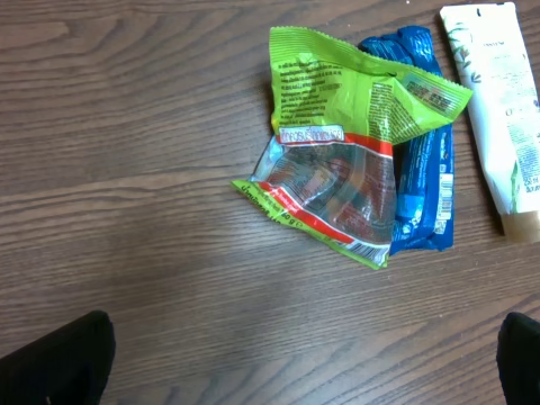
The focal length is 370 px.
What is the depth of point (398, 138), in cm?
26.0
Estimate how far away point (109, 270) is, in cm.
27.1
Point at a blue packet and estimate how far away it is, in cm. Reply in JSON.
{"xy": [425, 189], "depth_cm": 28.0}
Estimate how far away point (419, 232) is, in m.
0.288
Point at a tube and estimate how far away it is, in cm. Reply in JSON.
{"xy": [480, 24], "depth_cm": 31.7}
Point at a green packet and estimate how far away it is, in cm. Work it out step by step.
Location: (360, 101)
Edge pixels: (294, 226), (373, 57)
Apparent size = sqrt((373 - 294)^2 + (226 - 57)^2) = 187 px
Real size ≈ 12.8 cm
Distance from the camera = focal length * real size / apparent size = 370 * 12.8 / 187 = 25.3 cm
